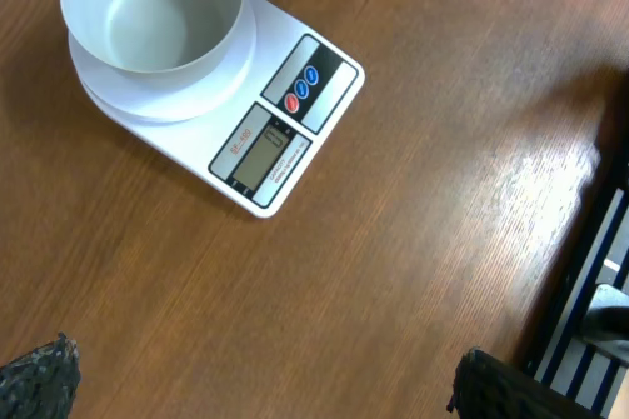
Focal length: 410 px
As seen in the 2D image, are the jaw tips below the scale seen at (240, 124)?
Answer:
Yes
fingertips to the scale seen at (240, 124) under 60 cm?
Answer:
Yes
